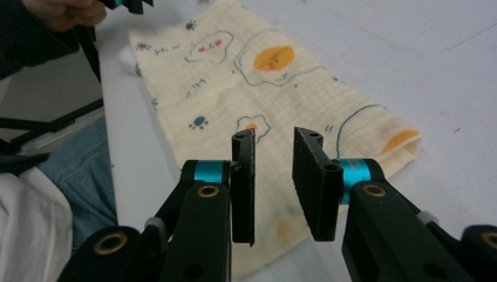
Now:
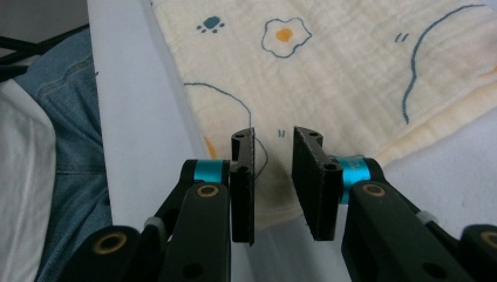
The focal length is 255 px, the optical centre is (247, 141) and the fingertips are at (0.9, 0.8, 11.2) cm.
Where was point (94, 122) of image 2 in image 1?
[105, 199]
